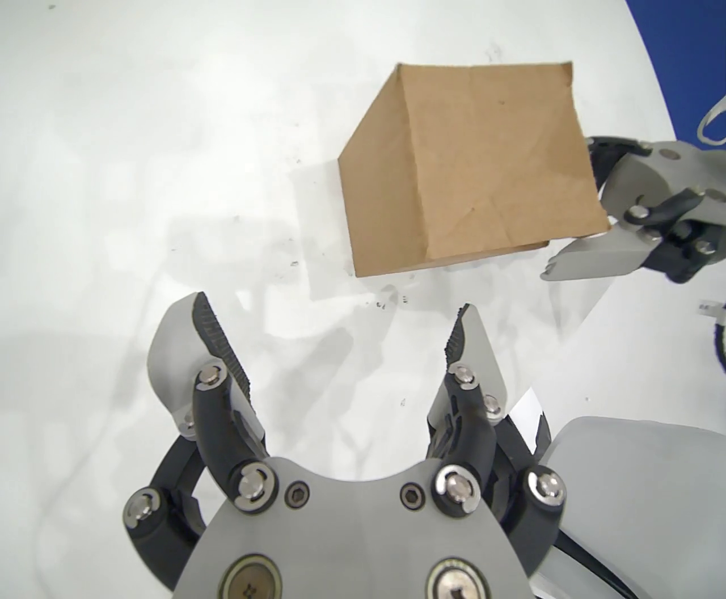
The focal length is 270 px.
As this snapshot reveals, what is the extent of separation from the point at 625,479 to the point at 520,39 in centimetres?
44.8

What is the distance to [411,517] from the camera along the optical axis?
0.179 ft

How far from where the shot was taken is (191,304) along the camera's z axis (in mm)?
92

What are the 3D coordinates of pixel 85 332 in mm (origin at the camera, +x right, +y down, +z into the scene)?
(-132, 13, 127)

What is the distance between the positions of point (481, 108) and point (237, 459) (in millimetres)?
154

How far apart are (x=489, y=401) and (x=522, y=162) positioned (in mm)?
102

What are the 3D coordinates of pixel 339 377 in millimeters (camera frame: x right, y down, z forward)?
(-9, 47, 180)

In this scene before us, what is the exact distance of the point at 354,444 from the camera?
0.185 m

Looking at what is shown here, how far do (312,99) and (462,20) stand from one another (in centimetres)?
17.4

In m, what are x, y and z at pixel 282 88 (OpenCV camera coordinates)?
(-0.043, -0.134, 0.162)

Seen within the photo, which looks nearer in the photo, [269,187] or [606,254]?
[606,254]

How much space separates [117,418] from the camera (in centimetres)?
13.3

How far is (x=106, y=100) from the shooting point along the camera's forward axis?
127 millimetres

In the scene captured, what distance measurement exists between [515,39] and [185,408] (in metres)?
0.392

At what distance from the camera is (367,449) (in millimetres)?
189

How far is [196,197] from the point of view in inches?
5.72

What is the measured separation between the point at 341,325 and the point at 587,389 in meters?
1.864

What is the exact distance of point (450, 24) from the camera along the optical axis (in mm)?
211

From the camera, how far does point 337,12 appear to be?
0.173 meters

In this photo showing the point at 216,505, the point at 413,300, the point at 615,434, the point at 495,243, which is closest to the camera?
the point at 495,243

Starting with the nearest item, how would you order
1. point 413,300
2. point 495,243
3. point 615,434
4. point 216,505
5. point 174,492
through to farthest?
point 174,492 → point 495,243 → point 216,505 → point 413,300 → point 615,434

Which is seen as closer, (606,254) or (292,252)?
(606,254)

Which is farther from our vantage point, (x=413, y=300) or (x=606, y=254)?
(x=413, y=300)
